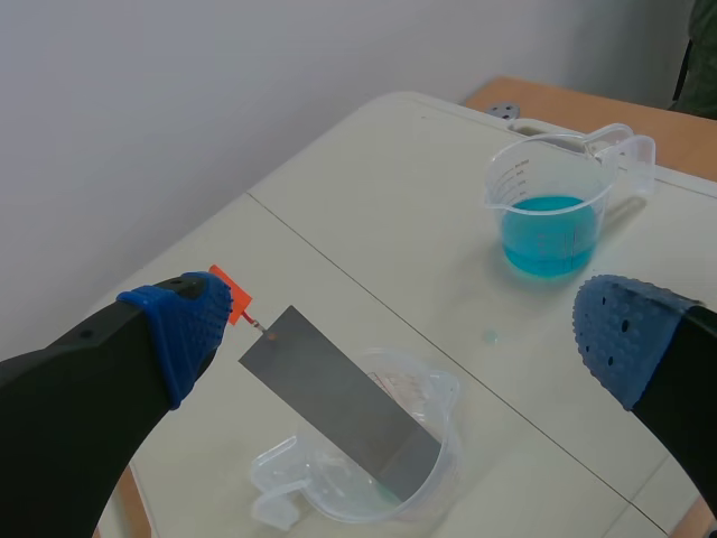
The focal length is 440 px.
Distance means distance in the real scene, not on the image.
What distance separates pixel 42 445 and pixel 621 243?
1.335 ft

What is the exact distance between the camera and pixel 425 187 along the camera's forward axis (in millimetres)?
492

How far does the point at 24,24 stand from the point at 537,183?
58.5cm

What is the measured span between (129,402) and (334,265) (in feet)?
1.243

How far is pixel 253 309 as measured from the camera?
452 millimetres

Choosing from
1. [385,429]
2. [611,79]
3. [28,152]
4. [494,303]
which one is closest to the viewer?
[385,429]

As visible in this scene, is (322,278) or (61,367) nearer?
(61,367)

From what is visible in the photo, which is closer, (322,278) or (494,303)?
(494,303)

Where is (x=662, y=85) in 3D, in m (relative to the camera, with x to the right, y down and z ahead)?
(1.063, -0.680, 1.542)

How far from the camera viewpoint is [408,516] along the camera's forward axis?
28.5 centimetres

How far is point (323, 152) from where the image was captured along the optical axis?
0.602 m

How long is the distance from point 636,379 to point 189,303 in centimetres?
9.4

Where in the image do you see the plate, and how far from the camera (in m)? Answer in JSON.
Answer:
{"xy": [336, 398], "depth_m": 0.270}

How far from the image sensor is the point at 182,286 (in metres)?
0.096

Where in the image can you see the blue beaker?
(549, 219)

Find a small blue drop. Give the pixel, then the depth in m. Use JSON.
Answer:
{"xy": [490, 335], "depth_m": 0.352}

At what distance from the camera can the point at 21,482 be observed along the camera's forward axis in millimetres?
61

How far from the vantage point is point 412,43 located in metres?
0.823

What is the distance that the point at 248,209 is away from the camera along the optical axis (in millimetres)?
572

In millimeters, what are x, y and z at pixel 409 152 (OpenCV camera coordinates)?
(58, -154, 543)
